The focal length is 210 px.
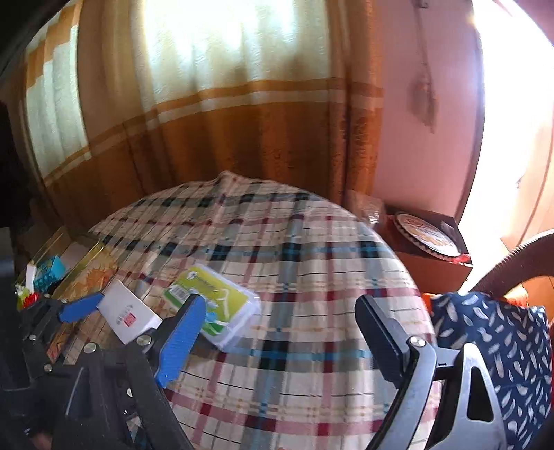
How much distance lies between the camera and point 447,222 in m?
0.612

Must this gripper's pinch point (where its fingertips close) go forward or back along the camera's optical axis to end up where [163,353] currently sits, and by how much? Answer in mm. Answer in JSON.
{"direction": "back", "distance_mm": 64}

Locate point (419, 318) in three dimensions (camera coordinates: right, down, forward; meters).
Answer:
(0.114, 0.065, 0.136)

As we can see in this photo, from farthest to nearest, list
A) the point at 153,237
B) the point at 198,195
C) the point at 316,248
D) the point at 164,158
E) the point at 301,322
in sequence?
the point at 164,158, the point at 198,195, the point at 153,237, the point at 316,248, the point at 301,322

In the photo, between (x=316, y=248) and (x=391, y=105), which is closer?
(x=316, y=248)

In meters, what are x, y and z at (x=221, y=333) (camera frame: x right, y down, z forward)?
(-0.041, 0.068, 0.137)

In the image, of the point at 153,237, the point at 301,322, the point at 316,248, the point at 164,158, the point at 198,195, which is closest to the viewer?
the point at 301,322

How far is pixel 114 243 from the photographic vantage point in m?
0.274

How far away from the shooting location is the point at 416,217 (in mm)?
653

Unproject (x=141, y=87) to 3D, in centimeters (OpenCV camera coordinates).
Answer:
(-42.9, -46.9, 42.5)

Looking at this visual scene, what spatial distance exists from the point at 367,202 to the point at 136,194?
0.800m

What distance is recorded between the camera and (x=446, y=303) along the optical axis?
223 millimetres

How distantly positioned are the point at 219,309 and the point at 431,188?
0.829m

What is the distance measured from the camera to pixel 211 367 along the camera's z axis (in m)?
0.136

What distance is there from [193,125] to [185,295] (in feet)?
1.856

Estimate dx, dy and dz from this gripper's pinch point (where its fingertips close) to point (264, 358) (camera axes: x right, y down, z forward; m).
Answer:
(-0.013, 0.053, 0.011)

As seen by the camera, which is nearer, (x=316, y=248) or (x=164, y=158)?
(x=316, y=248)

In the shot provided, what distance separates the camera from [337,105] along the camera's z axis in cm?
41.4

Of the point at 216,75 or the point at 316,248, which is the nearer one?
the point at 316,248

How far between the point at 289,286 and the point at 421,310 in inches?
4.74

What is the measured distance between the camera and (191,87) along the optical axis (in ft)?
1.551

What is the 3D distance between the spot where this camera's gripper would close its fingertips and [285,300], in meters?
0.053

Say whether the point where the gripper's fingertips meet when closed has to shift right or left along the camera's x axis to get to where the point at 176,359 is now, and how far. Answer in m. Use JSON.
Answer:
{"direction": "left", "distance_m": 0.046}

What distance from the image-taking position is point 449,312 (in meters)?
0.209

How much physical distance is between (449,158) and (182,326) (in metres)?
0.881

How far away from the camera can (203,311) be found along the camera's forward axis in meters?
0.111

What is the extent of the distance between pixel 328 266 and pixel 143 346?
16.7 centimetres
